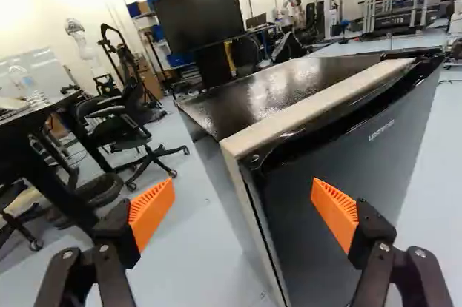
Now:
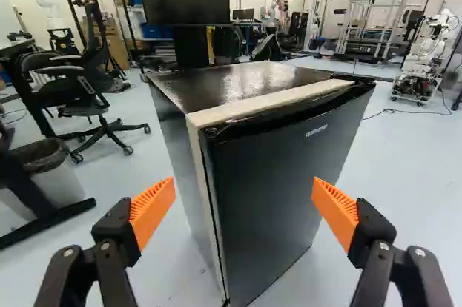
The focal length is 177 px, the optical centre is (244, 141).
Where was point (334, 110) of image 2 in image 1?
[401, 98]
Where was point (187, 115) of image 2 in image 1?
[220, 141]
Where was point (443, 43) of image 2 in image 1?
out of view
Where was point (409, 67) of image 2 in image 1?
[458, 28]
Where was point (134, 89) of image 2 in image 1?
[170, 116]
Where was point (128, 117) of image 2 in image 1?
[169, 142]
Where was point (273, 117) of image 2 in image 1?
[324, 126]
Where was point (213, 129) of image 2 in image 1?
[255, 156]
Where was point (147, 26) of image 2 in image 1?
[172, 56]
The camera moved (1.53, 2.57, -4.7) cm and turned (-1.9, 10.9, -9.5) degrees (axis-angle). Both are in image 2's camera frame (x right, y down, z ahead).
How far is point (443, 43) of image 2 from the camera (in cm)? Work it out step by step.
Match in image 1: out of view, so can't triangulate
Estimated depth ~ 204.0 cm
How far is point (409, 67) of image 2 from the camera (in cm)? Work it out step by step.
Match in image 1: (458, 28)
Lens distortion: too large to triangulate
Estimated depth ~ 243.9 cm
